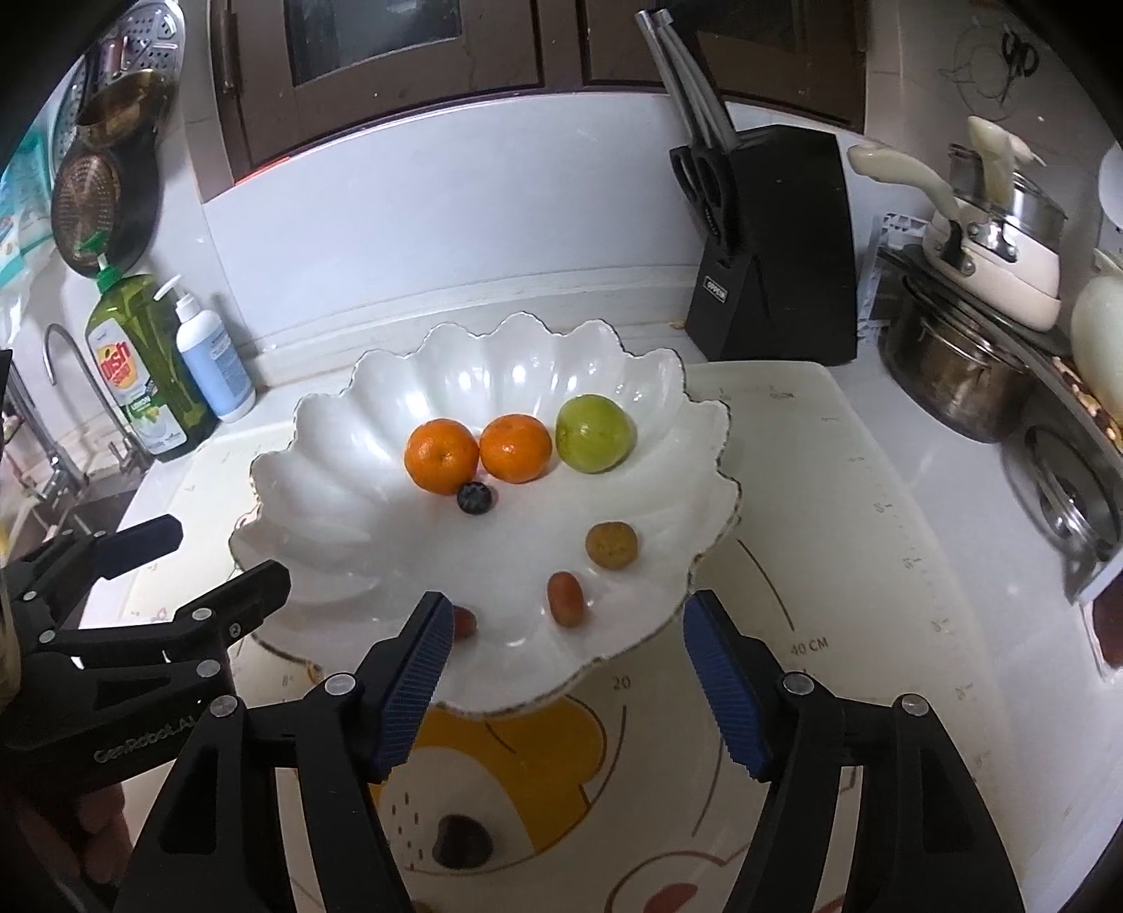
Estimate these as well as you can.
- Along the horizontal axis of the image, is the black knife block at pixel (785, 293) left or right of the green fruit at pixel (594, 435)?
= right
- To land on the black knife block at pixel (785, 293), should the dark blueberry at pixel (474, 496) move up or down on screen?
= up
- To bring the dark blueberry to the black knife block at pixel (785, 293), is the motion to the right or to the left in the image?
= right
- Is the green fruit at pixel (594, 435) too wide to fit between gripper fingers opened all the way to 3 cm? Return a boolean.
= True
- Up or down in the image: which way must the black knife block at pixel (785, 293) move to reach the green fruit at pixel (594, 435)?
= down
